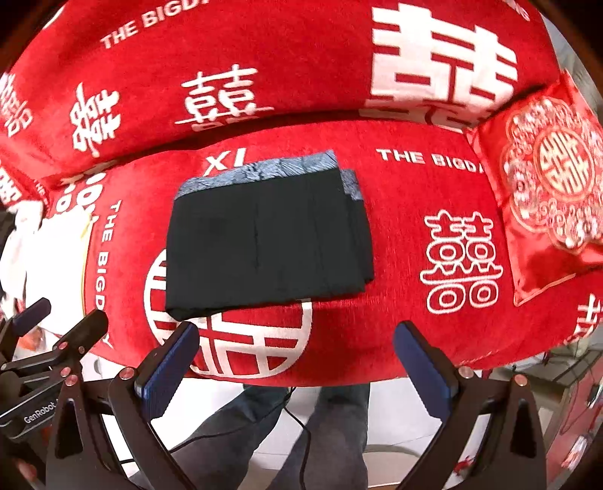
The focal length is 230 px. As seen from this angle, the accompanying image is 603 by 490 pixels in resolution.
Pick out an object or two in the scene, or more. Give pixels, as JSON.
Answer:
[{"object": "cushion", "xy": [546, 196]}, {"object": "thin cable", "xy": [294, 417]}]

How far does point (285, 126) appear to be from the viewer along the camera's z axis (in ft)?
1.390

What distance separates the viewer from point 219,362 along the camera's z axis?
1.139 feet

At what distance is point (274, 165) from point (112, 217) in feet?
1.330

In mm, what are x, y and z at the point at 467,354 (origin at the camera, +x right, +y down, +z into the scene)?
(308, 176, 307)

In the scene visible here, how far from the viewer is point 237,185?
0.306m

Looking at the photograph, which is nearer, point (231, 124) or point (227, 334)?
point (227, 334)

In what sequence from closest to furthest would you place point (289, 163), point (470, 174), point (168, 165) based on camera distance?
point (289, 163), point (470, 174), point (168, 165)

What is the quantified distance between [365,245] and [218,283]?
19.4cm

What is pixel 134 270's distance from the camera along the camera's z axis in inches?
14.67

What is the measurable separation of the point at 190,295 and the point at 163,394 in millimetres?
234

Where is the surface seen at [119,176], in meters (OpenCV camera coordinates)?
(-0.456, -0.206, 0.443)

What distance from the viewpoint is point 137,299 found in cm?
36.1

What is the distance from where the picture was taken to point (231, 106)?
0.361m

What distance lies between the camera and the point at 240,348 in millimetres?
336

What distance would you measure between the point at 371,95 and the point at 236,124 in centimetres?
27.9

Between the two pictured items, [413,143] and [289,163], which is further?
[413,143]

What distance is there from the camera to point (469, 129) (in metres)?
0.387
